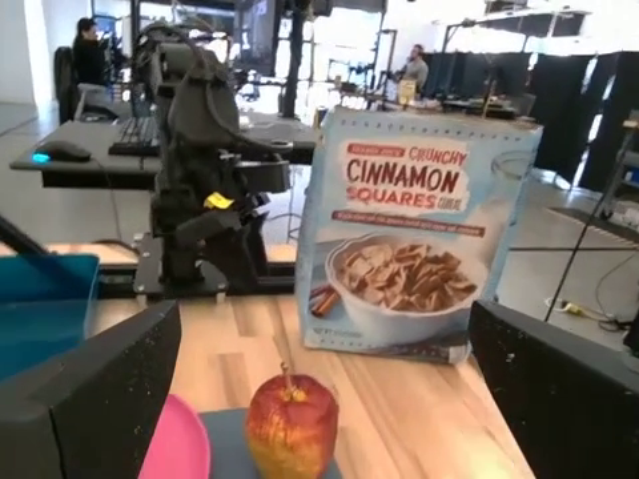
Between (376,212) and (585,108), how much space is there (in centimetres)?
524.3

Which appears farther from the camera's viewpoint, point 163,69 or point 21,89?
point 21,89

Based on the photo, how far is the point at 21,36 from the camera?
4674 mm

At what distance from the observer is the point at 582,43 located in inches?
186.32

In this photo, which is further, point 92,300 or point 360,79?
point 360,79

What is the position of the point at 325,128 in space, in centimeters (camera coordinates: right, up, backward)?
(0.5, 11.1, -43.5)

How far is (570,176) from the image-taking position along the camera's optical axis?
16.002ft

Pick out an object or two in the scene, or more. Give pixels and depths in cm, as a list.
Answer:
- box (416, 240): 46.7 cm
- apple (292, 425): 31.0 cm

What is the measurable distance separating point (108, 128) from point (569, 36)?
201.50 inches

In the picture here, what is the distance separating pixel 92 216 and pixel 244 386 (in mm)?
2797

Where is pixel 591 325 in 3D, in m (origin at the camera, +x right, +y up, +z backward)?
(1.464, -0.464, -2.414)

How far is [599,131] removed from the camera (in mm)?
4593

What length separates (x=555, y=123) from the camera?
16.335 feet

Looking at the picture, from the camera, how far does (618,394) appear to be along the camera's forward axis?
6.8 cm

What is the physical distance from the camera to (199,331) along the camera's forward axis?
1.708ft

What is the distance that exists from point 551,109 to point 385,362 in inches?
211.82

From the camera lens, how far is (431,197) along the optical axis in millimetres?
447

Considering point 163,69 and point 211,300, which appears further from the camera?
point 211,300
